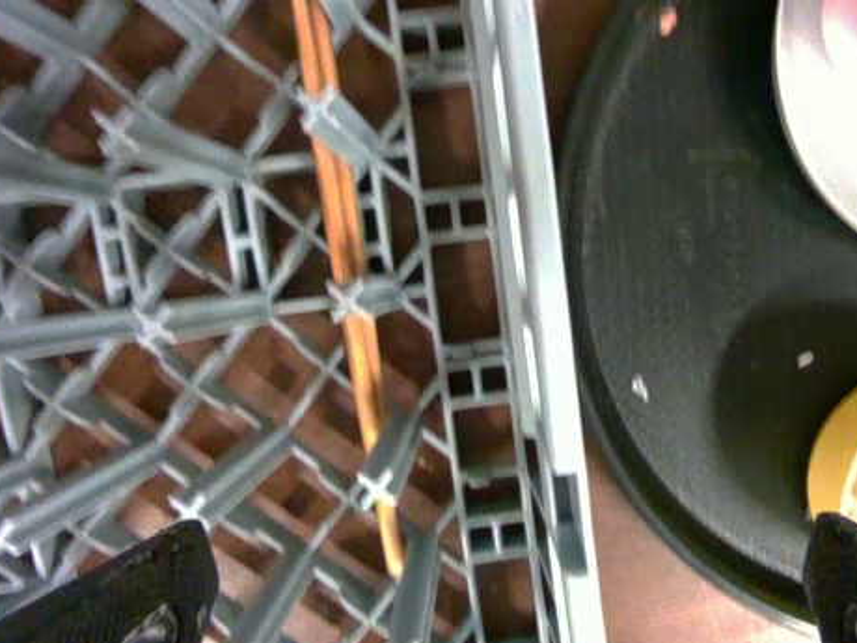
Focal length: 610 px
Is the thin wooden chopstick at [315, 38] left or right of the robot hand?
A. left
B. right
A

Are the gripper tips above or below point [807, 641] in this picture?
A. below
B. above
B

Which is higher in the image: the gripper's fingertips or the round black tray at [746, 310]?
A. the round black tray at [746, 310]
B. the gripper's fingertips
A

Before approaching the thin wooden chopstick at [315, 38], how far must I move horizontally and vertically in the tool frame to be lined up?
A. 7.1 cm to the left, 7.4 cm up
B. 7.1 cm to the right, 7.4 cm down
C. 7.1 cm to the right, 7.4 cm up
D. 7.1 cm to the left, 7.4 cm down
A

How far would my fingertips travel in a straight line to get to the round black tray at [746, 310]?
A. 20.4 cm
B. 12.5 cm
A

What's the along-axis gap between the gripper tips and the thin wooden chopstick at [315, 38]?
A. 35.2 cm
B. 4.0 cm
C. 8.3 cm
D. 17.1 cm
D

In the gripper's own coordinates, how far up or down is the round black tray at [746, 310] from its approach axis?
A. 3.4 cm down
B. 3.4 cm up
A

